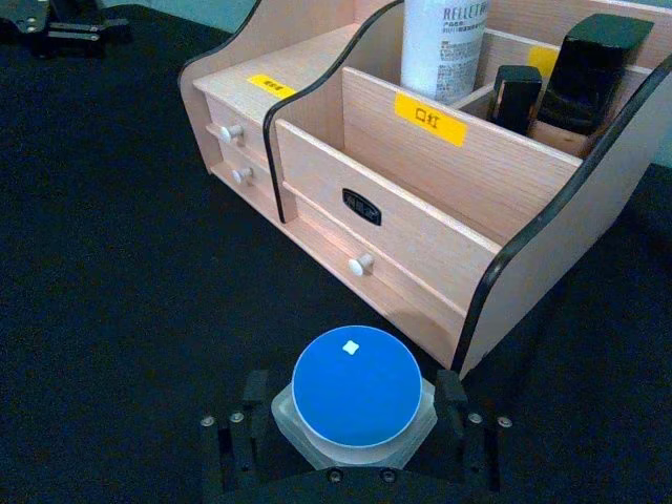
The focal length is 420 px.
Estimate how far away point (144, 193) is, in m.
0.363
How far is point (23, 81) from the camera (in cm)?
54.8
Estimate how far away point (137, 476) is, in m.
0.204
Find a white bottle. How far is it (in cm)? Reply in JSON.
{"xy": [442, 28], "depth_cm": 21.4}
